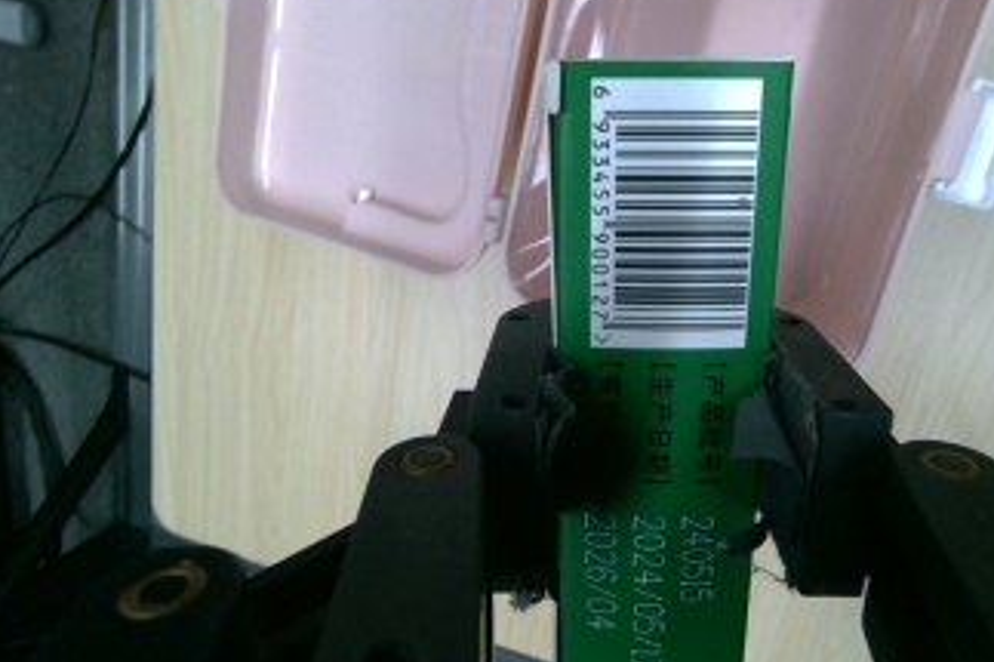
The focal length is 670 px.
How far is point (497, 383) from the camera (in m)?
0.085
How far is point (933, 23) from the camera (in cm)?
34.1
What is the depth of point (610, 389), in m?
0.093
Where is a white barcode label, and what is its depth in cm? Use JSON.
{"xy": [675, 127], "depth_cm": 8.3}
